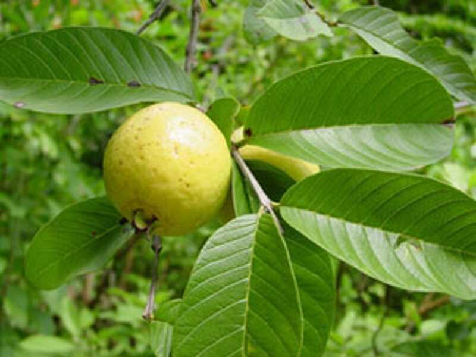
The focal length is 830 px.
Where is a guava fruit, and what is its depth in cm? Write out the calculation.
Pixel: (168, 168)
Endpoints: (139, 112), (197, 227)
Size in pixels = sqrt((197 - 139)^2 + (227 - 112)^2) = 129 px
Real size: about 5.9 cm
Depth = focal length * real size / size in pixels = 830 * 5.9 / 129 = 38.0 cm
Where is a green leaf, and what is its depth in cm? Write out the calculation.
Pixel: (355, 115)
Endpoints: (248, 115), (451, 115)
Size in pixels = 451 - 248 = 203 px
Real size: about 9.6 cm
Depth = focal length * real size / size in pixels = 830 * 9.6 / 203 = 39.3 cm
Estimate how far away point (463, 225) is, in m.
0.35
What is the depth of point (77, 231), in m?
0.45
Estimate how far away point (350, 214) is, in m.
0.36
